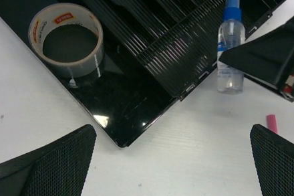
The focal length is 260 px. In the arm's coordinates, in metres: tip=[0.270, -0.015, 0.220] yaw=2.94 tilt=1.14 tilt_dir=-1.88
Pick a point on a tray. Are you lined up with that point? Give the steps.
Tray: pixel (126, 100)
Where the gripper would land, going straight down: (140, 161)
Error right in the picture ≈ -0.022 m
Error up in the picture ≈ 0.080 m
Picture right, in the arm's axes = (cos(yaw), sin(yaw)) = (cos(2.94), sin(2.94)) = (-0.980, 0.200)
Picture up, in the arm's axes = (-sin(yaw), cos(yaw)) = (-0.200, -0.980)
Move = error right × picture right + error up × picture up = -0.022 × (-0.980, 0.200) + 0.080 × (-0.200, -0.980) = (0.006, -0.083) m
Goal = tip + move = (0.270, -0.015) + (0.006, -0.083) = (0.276, -0.098) m
Length of the move = √(0.006² + (-0.083)²) = 0.083 m
Lined up (within 0.02 m)? 0.083 ≥ 0.02, so no
